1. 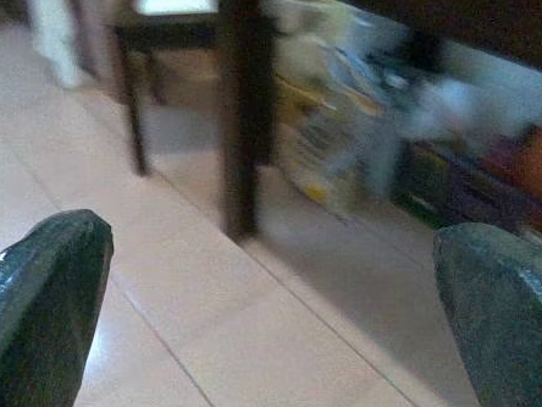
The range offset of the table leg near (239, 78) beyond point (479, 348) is 78.2cm.
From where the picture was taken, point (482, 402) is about 8.6cm away.
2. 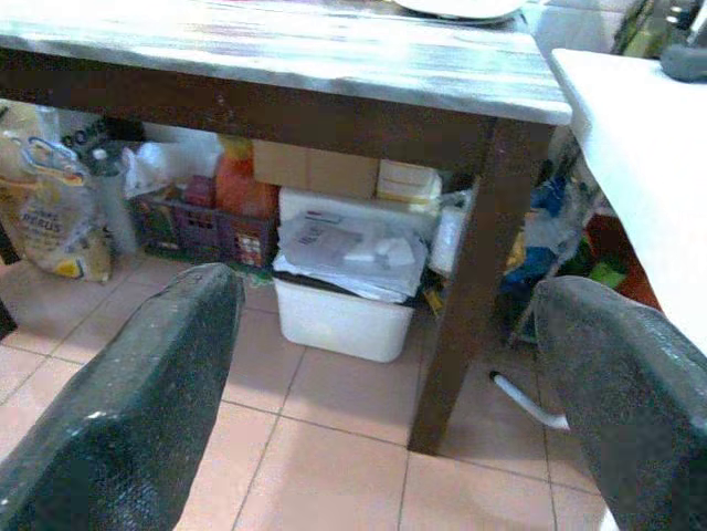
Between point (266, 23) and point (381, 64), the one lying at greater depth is point (266, 23).
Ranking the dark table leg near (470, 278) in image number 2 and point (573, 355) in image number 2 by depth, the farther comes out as the dark table leg near (470, 278) in image number 2.
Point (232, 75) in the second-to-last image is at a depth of 86.6cm.
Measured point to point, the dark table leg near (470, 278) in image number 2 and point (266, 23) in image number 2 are 43.4cm apart.
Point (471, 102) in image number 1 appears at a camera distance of 107.9cm.
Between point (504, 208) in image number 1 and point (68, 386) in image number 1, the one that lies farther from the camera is point (504, 208) in image number 1.
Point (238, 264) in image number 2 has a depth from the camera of 125.2cm.
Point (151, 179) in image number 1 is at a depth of 129.7cm.
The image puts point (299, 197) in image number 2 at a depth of 106.7cm.
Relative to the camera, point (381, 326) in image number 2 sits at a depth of 94.1cm.
